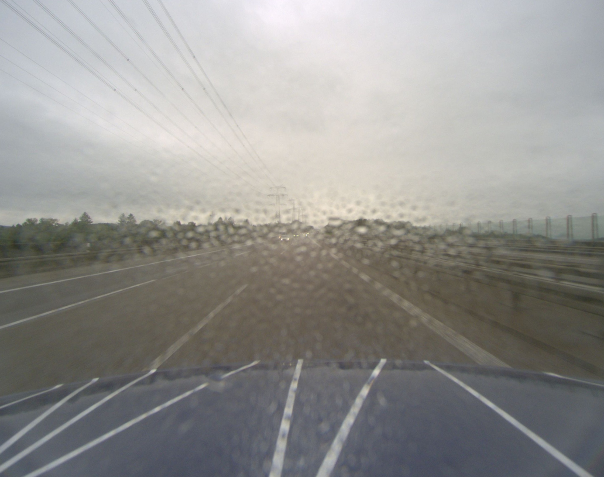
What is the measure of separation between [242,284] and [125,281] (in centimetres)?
506

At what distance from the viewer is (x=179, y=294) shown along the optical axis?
23.8ft

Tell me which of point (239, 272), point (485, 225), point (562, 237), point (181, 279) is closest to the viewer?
point (181, 279)

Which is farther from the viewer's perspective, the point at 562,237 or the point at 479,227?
the point at 479,227

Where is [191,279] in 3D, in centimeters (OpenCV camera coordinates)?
(-438, 163, 967)

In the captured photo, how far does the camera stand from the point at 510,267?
280 inches

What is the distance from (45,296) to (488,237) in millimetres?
42618

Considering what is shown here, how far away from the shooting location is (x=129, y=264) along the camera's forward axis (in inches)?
626

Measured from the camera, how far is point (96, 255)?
16.6 metres

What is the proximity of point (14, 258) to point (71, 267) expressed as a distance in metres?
2.29

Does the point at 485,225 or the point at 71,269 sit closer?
the point at 71,269

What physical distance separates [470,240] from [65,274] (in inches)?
1775

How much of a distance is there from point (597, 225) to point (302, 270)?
90.5 ft

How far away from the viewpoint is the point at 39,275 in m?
11.9

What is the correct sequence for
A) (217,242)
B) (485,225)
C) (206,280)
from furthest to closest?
(217,242)
(485,225)
(206,280)

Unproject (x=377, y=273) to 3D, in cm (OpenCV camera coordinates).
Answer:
(303, 143, 997)

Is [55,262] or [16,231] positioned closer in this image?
[55,262]

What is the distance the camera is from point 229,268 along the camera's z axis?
493 inches

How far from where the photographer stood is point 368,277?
9.37 m

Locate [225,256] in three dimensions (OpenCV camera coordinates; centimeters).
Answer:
(-631, 146, 2023)

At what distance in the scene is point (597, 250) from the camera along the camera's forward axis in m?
20.3

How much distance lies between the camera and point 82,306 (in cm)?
617

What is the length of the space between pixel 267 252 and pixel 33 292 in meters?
16.4
